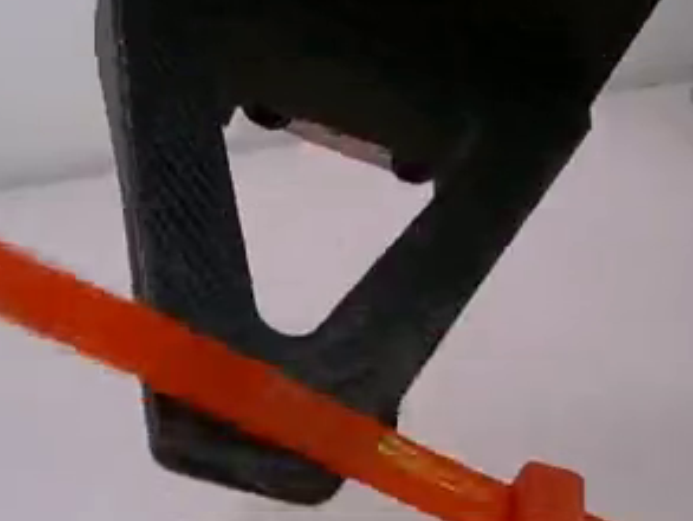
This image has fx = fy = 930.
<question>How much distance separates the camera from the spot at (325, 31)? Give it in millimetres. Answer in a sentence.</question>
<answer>The depth of the spot at (325, 31) is 121 mm.</answer>
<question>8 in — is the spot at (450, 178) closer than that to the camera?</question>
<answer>Yes</answer>
